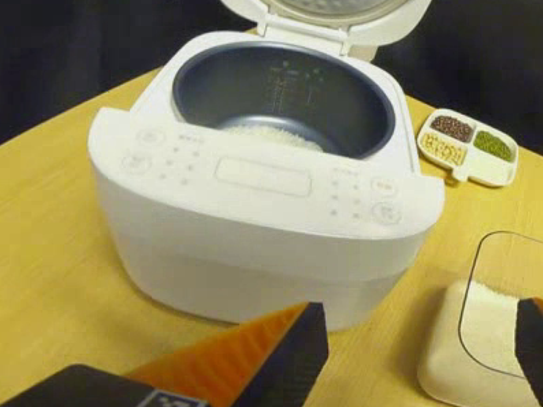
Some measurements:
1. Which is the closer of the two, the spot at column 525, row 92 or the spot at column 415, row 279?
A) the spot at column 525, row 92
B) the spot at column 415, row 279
B) the spot at column 415, row 279
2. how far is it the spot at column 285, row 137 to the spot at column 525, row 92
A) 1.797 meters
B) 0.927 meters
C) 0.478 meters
C) 0.478 meters
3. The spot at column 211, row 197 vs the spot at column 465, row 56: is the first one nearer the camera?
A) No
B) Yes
B) Yes
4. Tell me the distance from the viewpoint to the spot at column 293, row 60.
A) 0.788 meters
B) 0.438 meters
B) 0.438 meters
